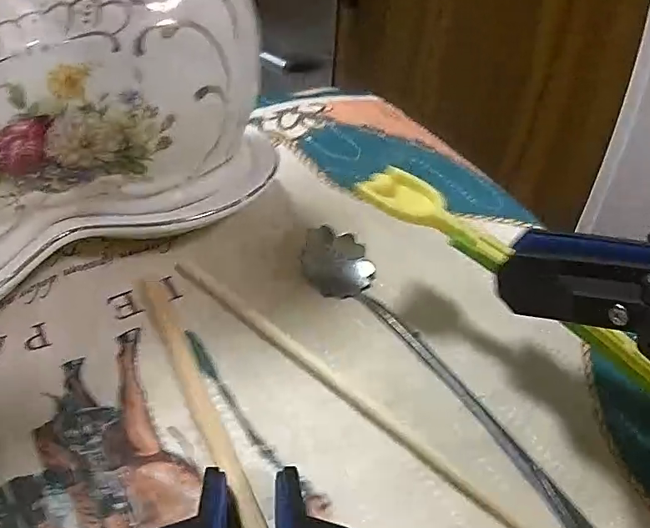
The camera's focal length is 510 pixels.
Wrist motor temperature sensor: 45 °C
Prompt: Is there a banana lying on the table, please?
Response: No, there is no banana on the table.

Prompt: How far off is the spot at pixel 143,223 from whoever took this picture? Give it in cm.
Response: Its depth is about 16.6 centimetres.

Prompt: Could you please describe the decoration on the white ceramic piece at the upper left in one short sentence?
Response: It is decorated with colourful painted flowers and leaves.

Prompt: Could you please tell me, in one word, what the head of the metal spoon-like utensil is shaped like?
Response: Flower

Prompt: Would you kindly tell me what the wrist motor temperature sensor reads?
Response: The wrist motor temperature sensor reads 45 °C.

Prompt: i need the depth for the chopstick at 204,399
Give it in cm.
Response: That's 14.1 centimetres.

